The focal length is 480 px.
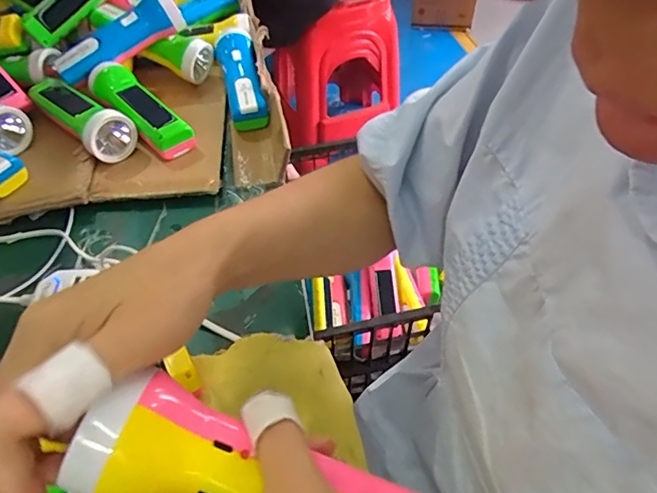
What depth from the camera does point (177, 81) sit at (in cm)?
62.5

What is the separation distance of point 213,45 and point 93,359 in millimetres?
539

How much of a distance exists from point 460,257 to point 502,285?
3.7cm

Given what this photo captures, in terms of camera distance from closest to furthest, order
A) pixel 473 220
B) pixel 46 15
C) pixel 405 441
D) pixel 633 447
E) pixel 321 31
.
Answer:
pixel 633 447 < pixel 473 220 < pixel 405 441 < pixel 46 15 < pixel 321 31

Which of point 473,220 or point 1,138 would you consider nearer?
point 473,220

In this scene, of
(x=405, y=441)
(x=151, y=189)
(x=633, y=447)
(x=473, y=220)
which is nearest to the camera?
(x=633, y=447)

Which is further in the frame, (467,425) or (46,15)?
(46,15)

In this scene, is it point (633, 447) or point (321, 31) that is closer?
point (633, 447)

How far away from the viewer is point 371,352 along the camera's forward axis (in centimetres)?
70.8

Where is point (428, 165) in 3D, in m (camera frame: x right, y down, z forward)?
(0.063, -0.051, 0.305)

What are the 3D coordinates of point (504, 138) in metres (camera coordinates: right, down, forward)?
(0.089, -0.055, 0.245)

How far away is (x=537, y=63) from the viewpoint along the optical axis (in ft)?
0.754

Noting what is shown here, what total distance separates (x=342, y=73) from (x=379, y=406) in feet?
5.211

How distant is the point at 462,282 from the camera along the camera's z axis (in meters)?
0.265

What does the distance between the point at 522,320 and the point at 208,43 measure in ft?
1.749

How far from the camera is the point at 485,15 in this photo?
215.0 cm

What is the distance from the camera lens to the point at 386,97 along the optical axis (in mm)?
1509

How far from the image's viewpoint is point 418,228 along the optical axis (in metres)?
0.341

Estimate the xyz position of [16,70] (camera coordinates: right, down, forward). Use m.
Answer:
(-0.394, -0.222, 0.581)

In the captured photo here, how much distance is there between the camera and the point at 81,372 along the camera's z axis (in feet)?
0.523

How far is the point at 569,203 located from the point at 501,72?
0.105m

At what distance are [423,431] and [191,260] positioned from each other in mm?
264

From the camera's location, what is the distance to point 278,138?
0.524 meters
